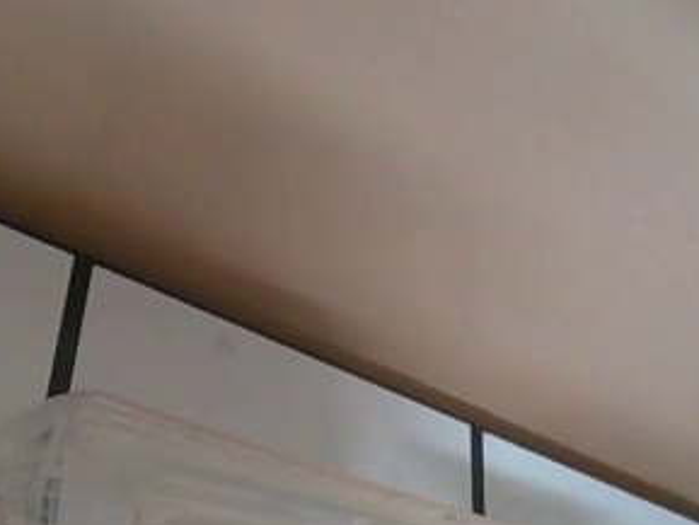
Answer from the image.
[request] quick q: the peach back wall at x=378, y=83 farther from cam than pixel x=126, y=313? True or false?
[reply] false
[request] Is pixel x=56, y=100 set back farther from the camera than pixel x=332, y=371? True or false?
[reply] false
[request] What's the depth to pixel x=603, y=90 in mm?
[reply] 146mm
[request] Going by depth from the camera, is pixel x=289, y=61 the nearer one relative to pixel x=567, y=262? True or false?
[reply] true
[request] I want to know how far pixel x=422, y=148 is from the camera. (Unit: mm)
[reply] 155mm
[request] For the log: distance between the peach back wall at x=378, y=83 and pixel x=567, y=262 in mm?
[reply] 57mm
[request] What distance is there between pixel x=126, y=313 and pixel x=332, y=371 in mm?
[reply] 48mm
